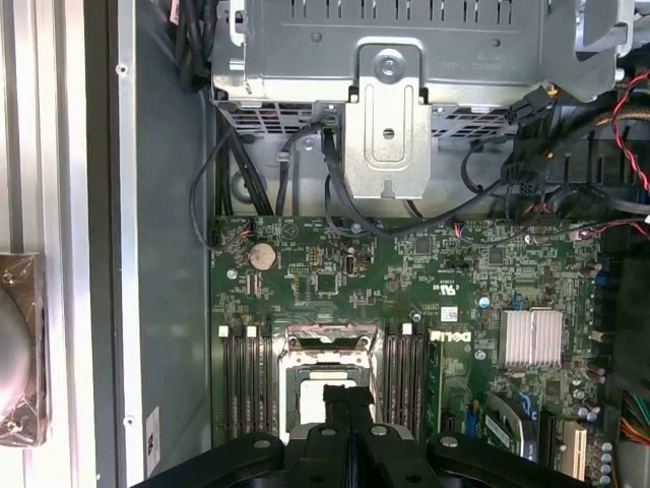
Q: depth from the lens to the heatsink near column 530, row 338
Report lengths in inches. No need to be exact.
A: That's 12 in.
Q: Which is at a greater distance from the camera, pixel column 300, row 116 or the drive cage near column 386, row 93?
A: Pixel column 300, row 116 is the farther one.
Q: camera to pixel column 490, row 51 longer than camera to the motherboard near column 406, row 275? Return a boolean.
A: False
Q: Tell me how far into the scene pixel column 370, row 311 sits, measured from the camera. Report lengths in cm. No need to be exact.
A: About 32 cm.
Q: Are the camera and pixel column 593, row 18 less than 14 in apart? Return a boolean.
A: True
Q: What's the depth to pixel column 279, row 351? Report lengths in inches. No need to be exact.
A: Estimated at 12 in.
